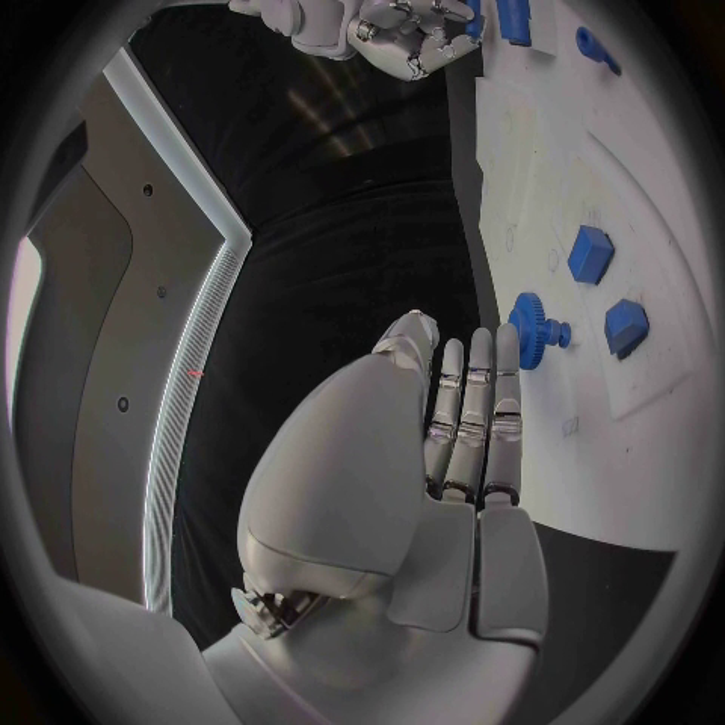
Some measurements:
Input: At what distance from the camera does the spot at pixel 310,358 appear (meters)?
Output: 0.907 m
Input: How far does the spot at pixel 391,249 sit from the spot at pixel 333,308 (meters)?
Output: 0.358 m
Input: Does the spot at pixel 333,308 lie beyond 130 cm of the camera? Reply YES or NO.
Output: NO
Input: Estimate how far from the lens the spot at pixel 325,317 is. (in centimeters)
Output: 94.1 cm
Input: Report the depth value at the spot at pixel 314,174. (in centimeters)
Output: 112.5 cm
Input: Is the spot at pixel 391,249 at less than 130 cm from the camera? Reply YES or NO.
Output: YES
